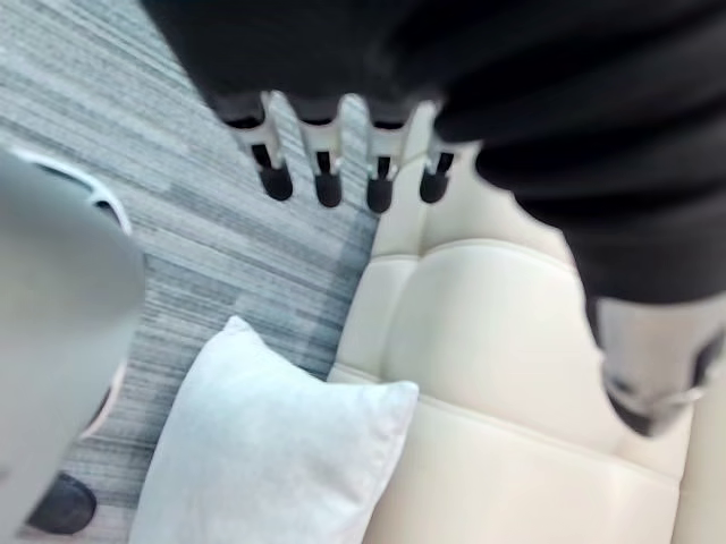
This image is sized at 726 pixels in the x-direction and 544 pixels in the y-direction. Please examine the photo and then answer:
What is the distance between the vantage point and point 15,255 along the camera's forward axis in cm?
12.5

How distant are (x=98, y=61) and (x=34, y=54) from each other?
71mm

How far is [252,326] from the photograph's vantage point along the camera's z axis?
56.1cm

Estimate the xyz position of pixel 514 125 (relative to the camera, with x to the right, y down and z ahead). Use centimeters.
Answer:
(2.7, -3.0, 6.4)

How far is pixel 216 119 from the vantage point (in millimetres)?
544

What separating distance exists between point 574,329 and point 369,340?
25.2cm

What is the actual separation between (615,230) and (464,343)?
275mm

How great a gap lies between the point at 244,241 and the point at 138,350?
216mm

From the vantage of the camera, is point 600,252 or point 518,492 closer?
point 600,252

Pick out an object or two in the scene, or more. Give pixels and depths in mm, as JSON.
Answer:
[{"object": "white cushion", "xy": [273, 455], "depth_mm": 279}]

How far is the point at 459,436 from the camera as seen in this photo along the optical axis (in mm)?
311

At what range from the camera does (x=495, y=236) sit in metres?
0.367

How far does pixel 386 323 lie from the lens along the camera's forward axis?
18.24 inches

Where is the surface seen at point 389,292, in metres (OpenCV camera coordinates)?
(0.027, 0.014, 0.490)

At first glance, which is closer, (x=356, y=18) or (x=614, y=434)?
(x=356, y=18)

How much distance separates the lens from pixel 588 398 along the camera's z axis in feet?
1.180

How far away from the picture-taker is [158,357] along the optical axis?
0.496m
